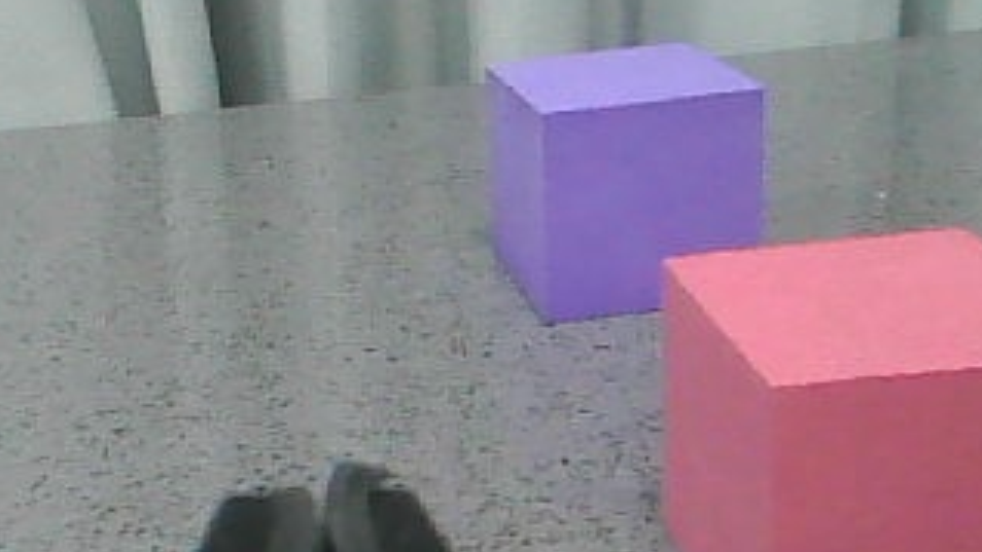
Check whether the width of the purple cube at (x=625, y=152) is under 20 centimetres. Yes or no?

Yes.

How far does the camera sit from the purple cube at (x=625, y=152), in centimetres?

39.6 centimetres.

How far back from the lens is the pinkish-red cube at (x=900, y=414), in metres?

0.238 metres.

